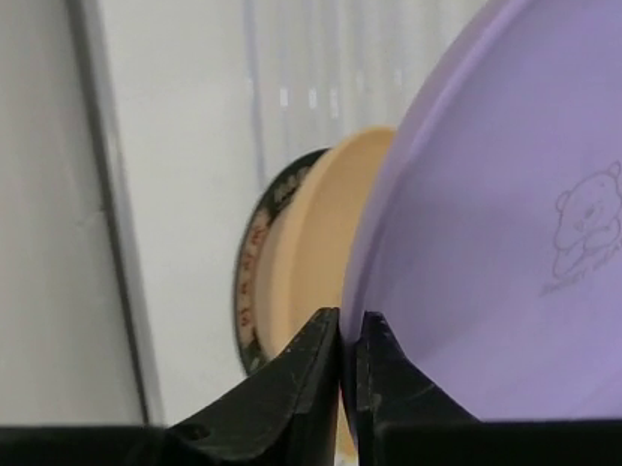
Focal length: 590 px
> What's the depth to pixel (508,352)?
A. 4.1 inches
B. 23.9 inches
C. 13.2 inches
D. 7.3 inches
D. 7.3 inches
> Tell me how far into the scene pixel (558,183) sits, measured from the camera.
A. 4.3 inches
B. 6.6 inches
B. 6.6 inches
> what's the real distance pixel (135,301) to pixel (517,74)
A. 21.2 inches
B. 10.0 inches
A. 21.2 inches
> Which has more distance from the camera: pixel (604,292) or pixel (517,74)?
A. pixel (604,292)
B. pixel (517,74)
A. pixel (604,292)
> Depth to pixel (135,74), please.
A. 21.7 inches
B. 13.3 inches
C. 8.2 inches
A. 21.7 inches
> Under 10 inches from the camera, pixel (60,180)?
A. No
B. Yes
A. No
